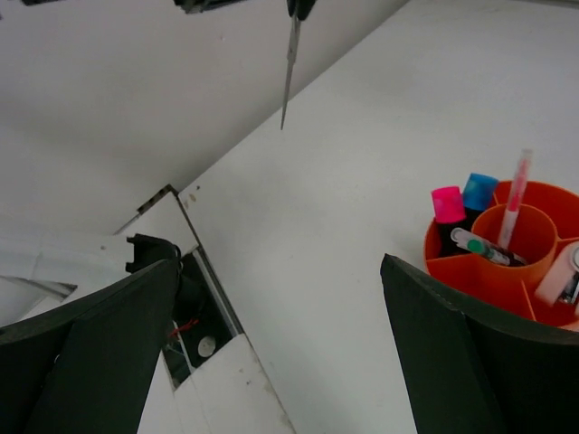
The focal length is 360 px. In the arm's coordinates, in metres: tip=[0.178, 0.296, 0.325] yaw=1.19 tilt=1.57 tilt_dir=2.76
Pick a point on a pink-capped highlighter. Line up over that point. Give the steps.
Pink-capped highlighter: at (445, 205)
Going straight down, the gripper lands at: (416, 410)
Offset right in the image: about 0.083 m
Offset up in the image: about 0.145 m
Image right, in the arm's axes = (cos(yaw), sin(yaw)) = (cos(1.19), sin(1.19)) = (0.372, 0.928)
Image up, in the arm's axes = (-sin(yaw), cos(yaw)) = (-0.928, 0.372)
Move = offset right * image right + offset up * image up = 0.083 * (0.372, 0.928) + 0.145 * (-0.928, 0.372) = (-0.104, 0.131) m
Target = tip + move = (0.178, 0.296) + (-0.104, 0.131) = (0.074, 0.427) m
Distance to move = sqrt((-0.104)^2 + 0.131^2) = 0.167 m
Lined up to begin with (within 0.02 m)? 0.167 >= 0.02, so no
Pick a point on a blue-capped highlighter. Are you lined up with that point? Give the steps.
Blue-capped highlighter: at (479, 189)
Going straight down, the gripper lands at: (416, 410)
Offset right in the image: about 0.117 m
Offset up in the image: about 0.158 m
Image right, in the arm's axes = (cos(yaw), sin(yaw)) = (cos(1.19), sin(1.19)) = (0.372, 0.928)
Image up, in the arm's axes = (-sin(yaw), cos(yaw)) = (-0.928, 0.372)
Move = offset right * image right + offset up * image up = 0.117 * (0.372, 0.928) + 0.158 * (-0.928, 0.372) = (-0.103, 0.167) m
Target = tip + move = (0.178, 0.296) + (-0.103, 0.167) = (0.075, 0.463) m
Distance to move = sqrt((-0.103)^2 + 0.167^2) = 0.196 m
Lined up (within 0.02 m)? 0.196 >= 0.02, so no
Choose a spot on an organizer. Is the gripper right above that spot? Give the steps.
Organizer: at (470, 281)
Going straight down, the gripper lands at: (416, 410)
Offset right in the image: about 0.085 m
Offset up in the image: about 0.090 m
Image right, in the arm's axes = (cos(yaw), sin(yaw)) = (cos(1.19), sin(1.19)) = (0.372, 0.928)
Image up, in the arm's axes = (-sin(yaw), cos(yaw)) = (-0.928, 0.372)
Move = offset right * image right + offset up * image up = 0.085 * (0.372, 0.928) + 0.090 * (-0.928, 0.372) = (-0.052, 0.112) m
Target = tip + move = (0.178, 0.296) + (-0.052, 0.112) = (0.126, 0.408) m
Distance to move = sqrt((-0.052)^2 + 0.112^2) = 0.123 m
Lined up (within 0.02 m)? 0.123 >= 0.02, so no
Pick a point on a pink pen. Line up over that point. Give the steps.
Pink pen: at (516, 194)
Going straight down, the gripper lands at: (416, 410)
Offset right in the image: about 0.135 m
Offset up in the image: about 0.120 m
Image right, in the arm's axes = (cos(yaw), sin(yaw)) = (cos(1.19), sin(1.19)) = (0.372, 0.928)
Image up, in the arm's axes = (-sin(yaw), cos(yaw)) = (-0.928, 0.372)
Move = offset right * image right + offset up * image up = 0.135 * (0.372, 0.928) + 0.120 * (-0.928, 0.372) = (-0.061, 0.170) m
Target = tip + move = (0.178, 0.296) + (-0.061, 0.170) = (0.117, 0.466) m
Distance to move = sqrt((-0.061)^2 + 0.170^2) = 0.181 m
Lined up to begin with (within 0.02 m)? 0.181 >= 0.02, so no
